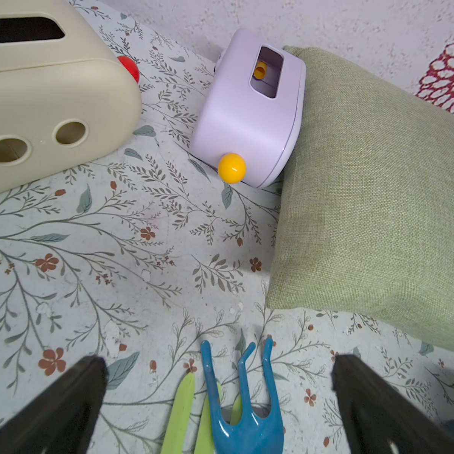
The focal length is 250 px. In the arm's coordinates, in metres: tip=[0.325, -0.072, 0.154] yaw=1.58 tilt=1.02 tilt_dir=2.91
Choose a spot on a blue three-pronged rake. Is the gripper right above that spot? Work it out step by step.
Blue three-pronged rake: pixel (257, 434)
Where the gripper would land: (163, 373)
Offset right in the picture ≈ 0.079 m
Offset up in the picture ≈ -0.043 m
Picture right, in the arm's axes = (cos(yaw), sin(yaw)) = (cos(1.58), sin(1.58)) = (-0.009, 1.000)
Picture up, in the arm's axes = (-sin(yaw), cos(yaw)) = (-1.000, -0.009)
Move = offset right × picture right + offset up × picture up = 0.079 × (-0.009, 1.000) + (-0.043) × (-1.000, -0.009) = (0.042, 0.079) m
New position = tip + move = (0.325, -0.072) + (0.042, 0.079) = (0.367, 0.007) m
Distance to move = √(0.042² + 0.079²) = 0.089 m
Lined up (within 0.02 m)? 0.089 ≥ 0.02, so no
